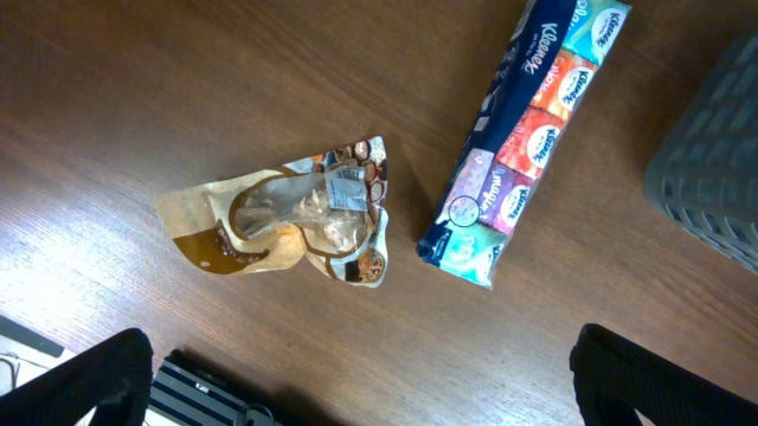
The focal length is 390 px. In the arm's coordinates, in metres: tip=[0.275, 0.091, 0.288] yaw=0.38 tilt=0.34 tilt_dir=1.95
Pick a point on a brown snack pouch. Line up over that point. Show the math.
Brown snack pouch: pixel (299, 208)
Going straight down, the gripper lands at: (379, 219)
Offset right in the picture ≈ -0.075 m
Offset up in the picture ≈ 0.009 m
Picture right, in the arm's axes = (cos(yaw), sin(yaw)) = (cos(0.38), sin(0.38)) = (0.929, 0.371)
Picture up, in the arm's axes = (-sin(yaw), cos(yaw)) = (-0.371, 0.929)
Move = offset right × picture right + offset up × picture up = -0.075 × (0.929, 0.371) + 0.009 × (-0.371, 0.929) = (-0.073, -0.019) m
Goal = tip + move = (0.275, 0.091) + (-0.073, -0.019) = (0.202, 0.072) m
Length of the move = √((-0.073)² + (-0.019)²) = 0.075 m
Lined up to begin with (within 0.02 m)? 0.075 ≥ 0.02, so no
